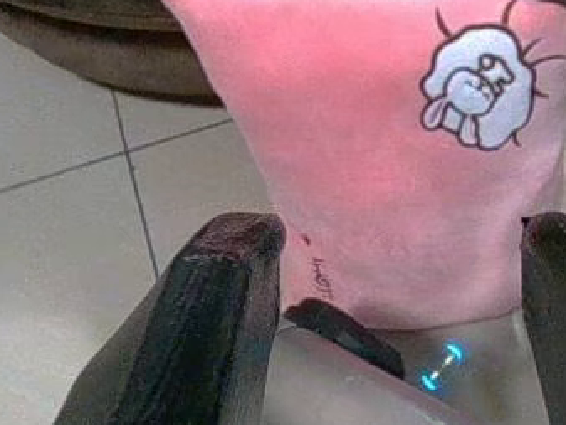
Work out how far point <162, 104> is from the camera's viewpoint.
It's about 74.2 centimeters away.
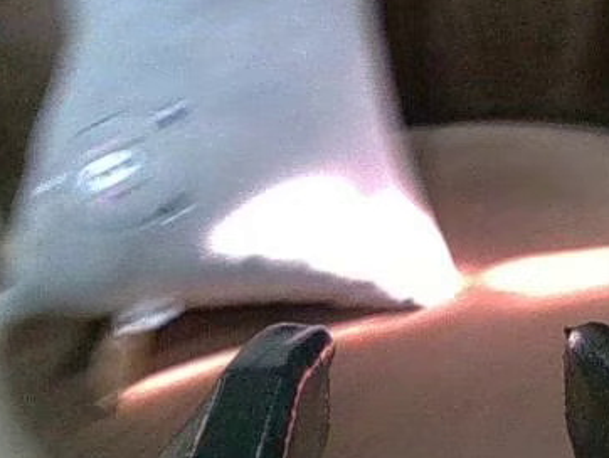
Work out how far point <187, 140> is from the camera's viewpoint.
It's about 41.1 centimeters away.
